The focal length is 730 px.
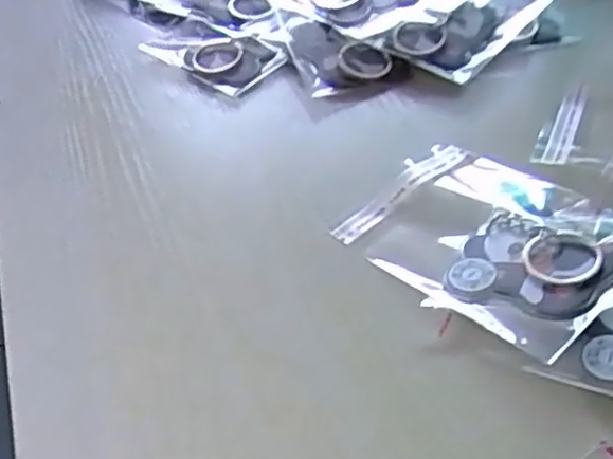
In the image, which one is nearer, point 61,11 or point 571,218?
point 571,218

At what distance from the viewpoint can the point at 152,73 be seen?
0.379 metres

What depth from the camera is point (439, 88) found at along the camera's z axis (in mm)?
341

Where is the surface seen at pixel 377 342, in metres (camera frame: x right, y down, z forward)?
(0.025, 0.039, 0.253)

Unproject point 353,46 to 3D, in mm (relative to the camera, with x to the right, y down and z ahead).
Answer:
(23, -89, 354)

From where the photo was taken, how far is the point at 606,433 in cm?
20.3

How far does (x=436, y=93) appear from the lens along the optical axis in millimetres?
341

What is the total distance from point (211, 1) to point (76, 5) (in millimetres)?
101

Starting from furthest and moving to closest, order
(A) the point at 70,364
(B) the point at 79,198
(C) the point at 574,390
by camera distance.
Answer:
(A) the point at 70,364 → (B) the point at 79,198 → (C) the point at 574,390

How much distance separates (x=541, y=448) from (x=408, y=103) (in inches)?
7.26

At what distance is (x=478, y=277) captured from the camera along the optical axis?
0.815 ft

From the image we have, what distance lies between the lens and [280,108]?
0.340 metres

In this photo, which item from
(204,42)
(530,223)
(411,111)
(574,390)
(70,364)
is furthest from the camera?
(70,364)

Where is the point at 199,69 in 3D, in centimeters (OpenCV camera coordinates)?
(-5.3, -7.9, 36.5)

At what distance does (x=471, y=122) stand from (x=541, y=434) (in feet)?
0.532

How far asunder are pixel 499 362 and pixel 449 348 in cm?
1.7

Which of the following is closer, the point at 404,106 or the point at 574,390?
the point at 574,390

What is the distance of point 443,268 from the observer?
252 millimetres

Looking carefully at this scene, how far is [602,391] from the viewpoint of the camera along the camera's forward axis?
8.27 inches

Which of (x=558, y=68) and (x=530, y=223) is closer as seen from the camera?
(x=530, y=223)

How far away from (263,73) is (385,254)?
0.462 feet

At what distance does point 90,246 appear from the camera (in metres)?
0.438

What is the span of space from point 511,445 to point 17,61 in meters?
0.323
